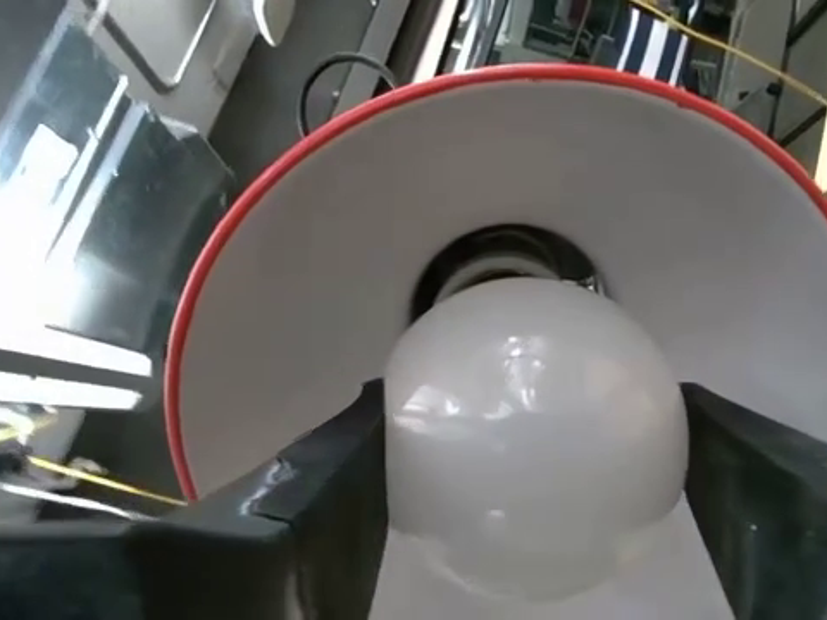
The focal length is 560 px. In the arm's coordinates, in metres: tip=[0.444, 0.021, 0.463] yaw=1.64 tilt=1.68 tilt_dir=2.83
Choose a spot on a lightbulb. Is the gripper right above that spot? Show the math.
Lightbulb: at (533, 414)
Going straight down, the gripper lands at: (541, 406)
Error right in the image ≈ 0.000 m
Error up in the image ≈ -0.024 m
Image right, in the arm's axes = (cos(yaw), sin(yaw)) = (cos(1.64), sin(1.64)) = (-0.069, 0.998)
Image up, in the arm's axes = (-sin(yaw), cos(yaw)) = (-0.998, -0.069)
Move = error right * image right + error up * image up = 0.000 * (-0.069, 0.998) + (-0.024) * (-0.998, -0.069) = (0.024, 0.002) m
Target = tip + move = (0.444, 0.021) + (0.024, 0.002) = (0.468, 0.023) m
Distance to move = sqrt(0.024^2 + 0.002^2) = 0.024 m
Lined up (within 0.02 m)? 0.024 >= 0.02, so no
